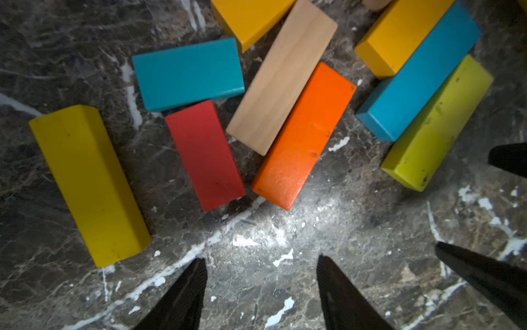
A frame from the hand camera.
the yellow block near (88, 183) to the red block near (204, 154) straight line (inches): 3
